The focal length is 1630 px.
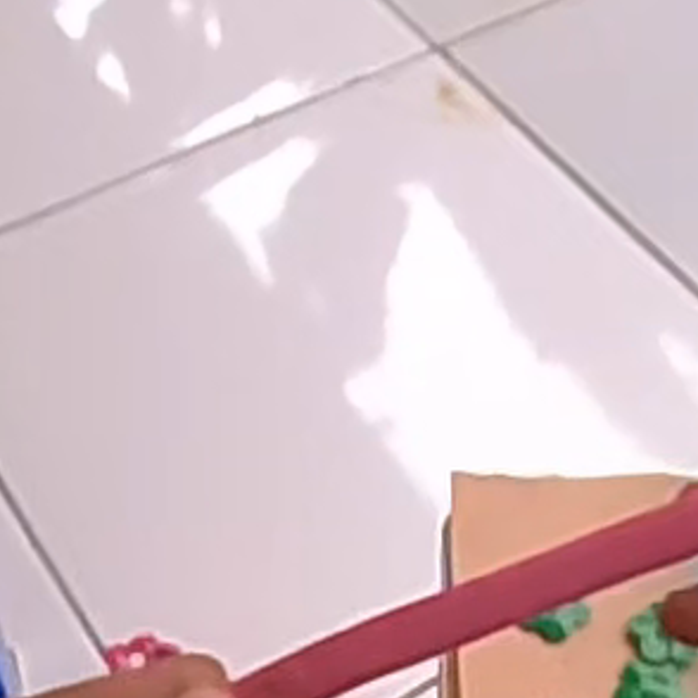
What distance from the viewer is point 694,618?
0.290 meters

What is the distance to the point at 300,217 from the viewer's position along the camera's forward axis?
1.005 metres

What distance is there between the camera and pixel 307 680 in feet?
0.967

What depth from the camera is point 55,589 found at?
0.843m

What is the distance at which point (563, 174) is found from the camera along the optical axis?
990 mm

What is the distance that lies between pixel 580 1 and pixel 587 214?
24.3 cm

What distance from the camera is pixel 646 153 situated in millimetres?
1058

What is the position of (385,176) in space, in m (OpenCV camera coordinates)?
(0.023, -0.107, 1.012)

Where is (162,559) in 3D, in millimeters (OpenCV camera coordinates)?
(-98, 111, 886)

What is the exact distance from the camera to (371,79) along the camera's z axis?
1.074 metres

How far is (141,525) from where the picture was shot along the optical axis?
897mm

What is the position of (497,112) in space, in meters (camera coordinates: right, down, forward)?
(0.096, -0.153, 1.045)

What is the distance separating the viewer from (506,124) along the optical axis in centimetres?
103.5
